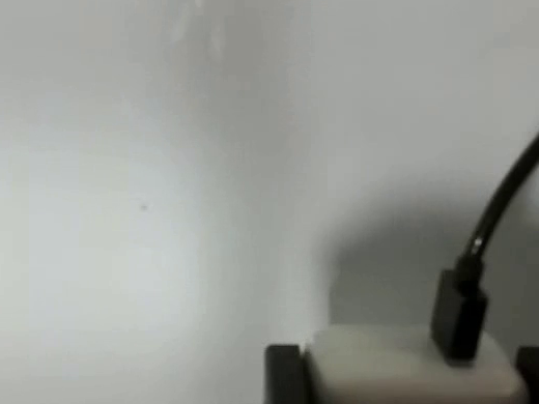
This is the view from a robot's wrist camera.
<question>I need the width of the black plug near x=459, y=298.</question>
<answer>About 1.1 centimeters</answer>
<question>Work out how far the black plug near x=459, y=298 is from the camera's viewpoint.</question>
<answer>About 14.9 centimeters</answer>
<question>How long is the black plug near x=459, y=298 please?</question>
<answer>About 2.2 centimeters</answer>
